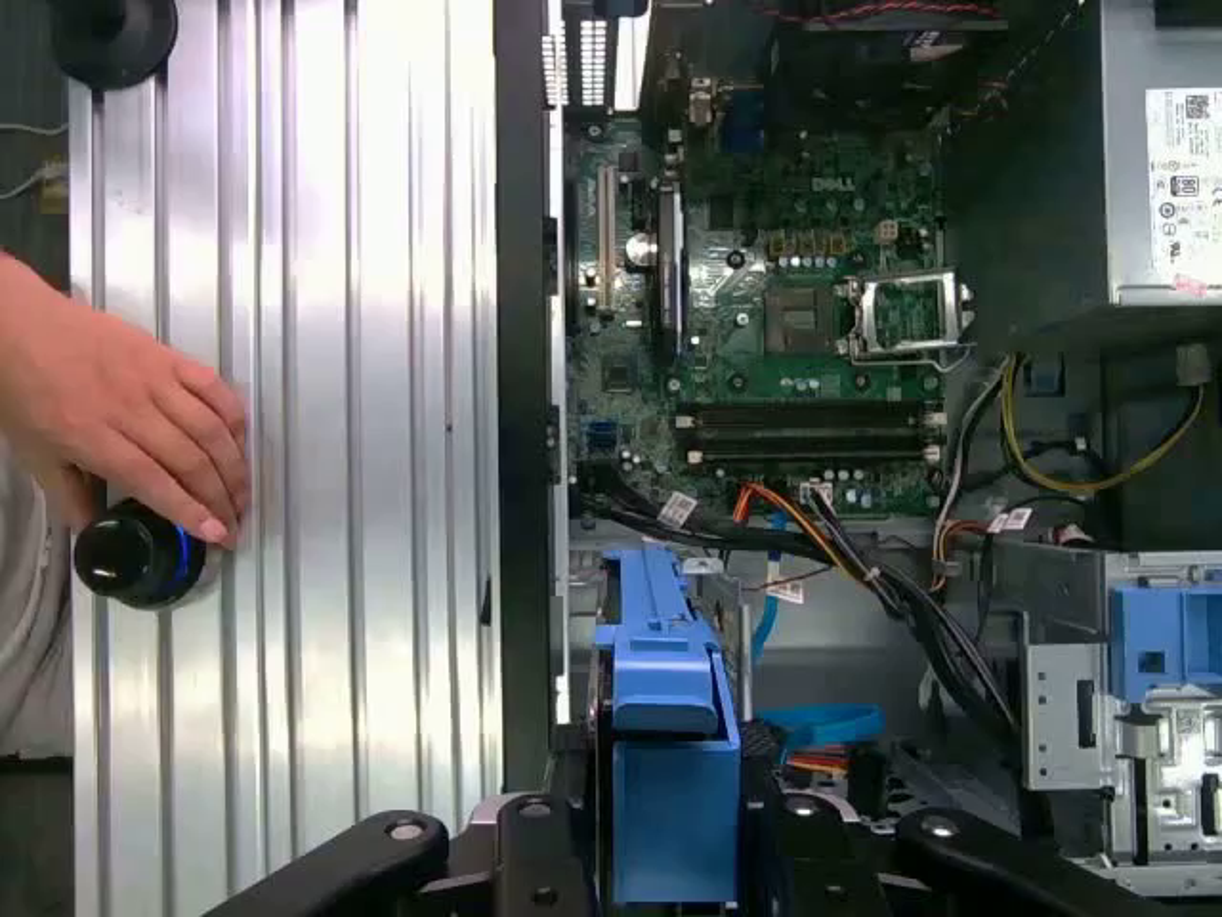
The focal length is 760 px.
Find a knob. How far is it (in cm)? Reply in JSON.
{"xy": [140, 554], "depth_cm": 41.6}
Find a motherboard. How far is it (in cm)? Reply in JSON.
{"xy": [802, 325], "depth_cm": 45.7}
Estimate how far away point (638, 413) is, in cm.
45.5
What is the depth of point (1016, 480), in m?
0.462
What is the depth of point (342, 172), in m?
0.474
